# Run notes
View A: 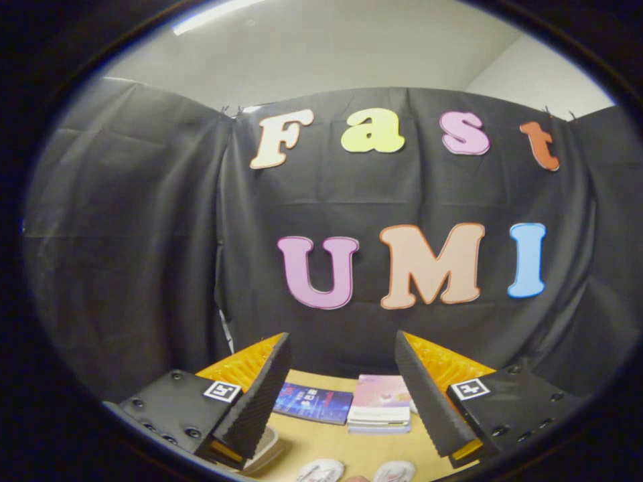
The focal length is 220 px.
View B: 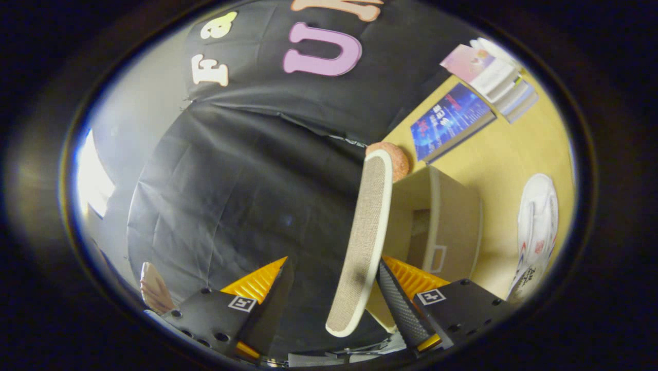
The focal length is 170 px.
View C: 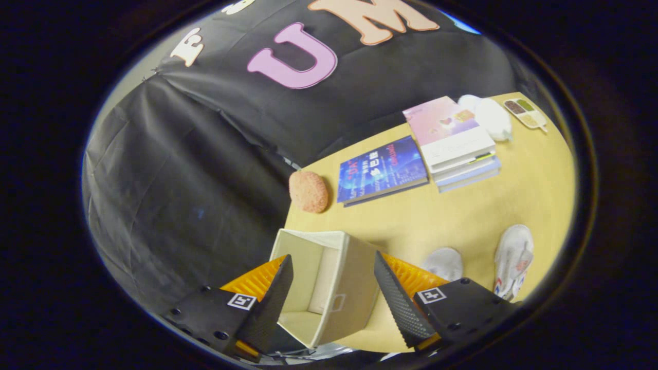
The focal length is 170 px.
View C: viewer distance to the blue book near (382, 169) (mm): 449
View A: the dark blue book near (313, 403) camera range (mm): 484
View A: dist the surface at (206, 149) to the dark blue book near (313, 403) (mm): 1239
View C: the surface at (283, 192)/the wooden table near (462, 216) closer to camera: wooden table near (462, 216)
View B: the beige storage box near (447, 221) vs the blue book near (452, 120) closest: beige storage box
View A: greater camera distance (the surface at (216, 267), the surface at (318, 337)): surface at (216, 267)
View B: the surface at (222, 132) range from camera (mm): 737
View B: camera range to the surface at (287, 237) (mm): 699
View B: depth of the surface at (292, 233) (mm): 711
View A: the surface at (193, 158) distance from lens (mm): 812
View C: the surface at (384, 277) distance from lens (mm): 106
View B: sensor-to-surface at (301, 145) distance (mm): 829
